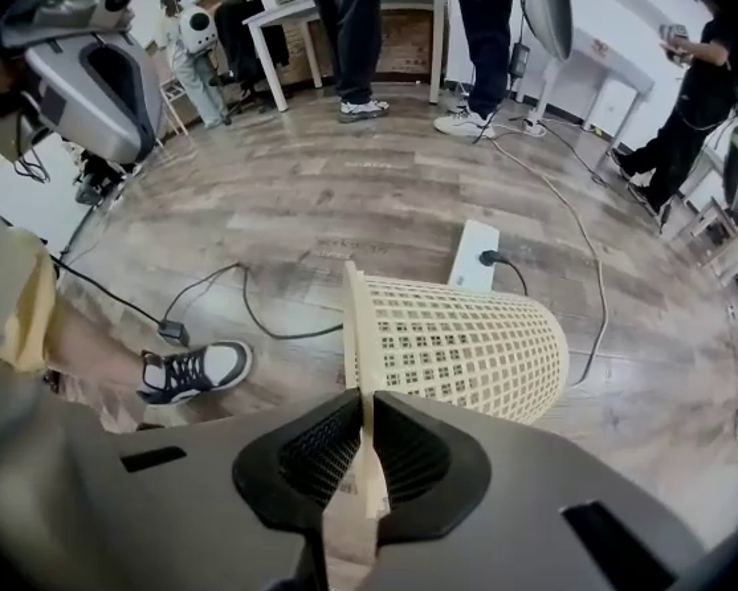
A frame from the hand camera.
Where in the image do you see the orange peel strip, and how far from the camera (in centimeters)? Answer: I don't see the orange peel strip anywhere in the frame.
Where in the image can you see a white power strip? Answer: 476,253
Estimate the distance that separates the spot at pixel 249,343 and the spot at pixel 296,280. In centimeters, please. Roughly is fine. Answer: Approximately 19 centimeters.
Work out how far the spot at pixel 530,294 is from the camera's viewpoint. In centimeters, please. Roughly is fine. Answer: Approximately 39 centimeters.
